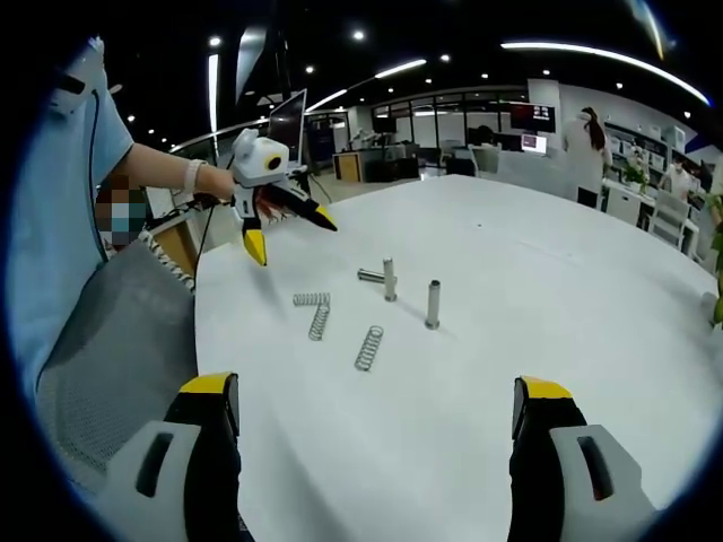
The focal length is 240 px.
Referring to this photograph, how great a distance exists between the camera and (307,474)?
0.13 metres

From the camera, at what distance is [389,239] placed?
1.560 feet

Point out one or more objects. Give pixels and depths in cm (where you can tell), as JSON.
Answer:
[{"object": "upright pin", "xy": [432, 303], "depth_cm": 24.3}, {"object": "grey chair", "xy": [114, 374]}]

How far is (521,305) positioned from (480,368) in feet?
0.40

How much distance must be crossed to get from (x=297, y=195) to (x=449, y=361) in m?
0.32

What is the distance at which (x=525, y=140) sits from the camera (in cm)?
233.6

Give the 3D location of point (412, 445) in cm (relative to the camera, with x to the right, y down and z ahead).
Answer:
(3.2, 13.3, 15.1)

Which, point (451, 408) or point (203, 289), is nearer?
point (451, 408)

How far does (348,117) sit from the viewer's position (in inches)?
203.55

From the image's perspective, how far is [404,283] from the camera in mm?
340

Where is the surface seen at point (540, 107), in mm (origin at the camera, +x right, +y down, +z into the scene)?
(2098, -2086, 1845)

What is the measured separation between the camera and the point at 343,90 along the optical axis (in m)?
4.36

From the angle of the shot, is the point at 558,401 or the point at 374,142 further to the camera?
the point at 374,142

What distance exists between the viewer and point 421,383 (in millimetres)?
202

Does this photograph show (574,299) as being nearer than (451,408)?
No

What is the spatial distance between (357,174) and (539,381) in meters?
5.21

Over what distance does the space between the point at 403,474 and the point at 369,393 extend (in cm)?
8.4

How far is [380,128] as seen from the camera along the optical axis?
4409 mm
